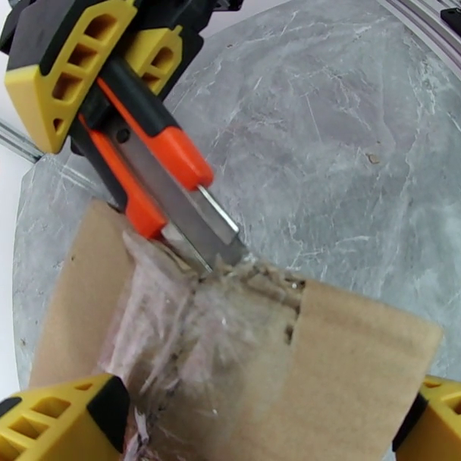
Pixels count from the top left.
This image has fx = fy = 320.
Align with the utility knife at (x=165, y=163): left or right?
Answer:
left
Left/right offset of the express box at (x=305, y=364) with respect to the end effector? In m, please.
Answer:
right by 0.008
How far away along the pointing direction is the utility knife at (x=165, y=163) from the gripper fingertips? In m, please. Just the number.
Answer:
0.028
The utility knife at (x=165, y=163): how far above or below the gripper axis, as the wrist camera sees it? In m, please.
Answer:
up by 0.063
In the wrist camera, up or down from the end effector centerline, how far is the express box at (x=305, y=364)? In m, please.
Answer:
up by 0.025
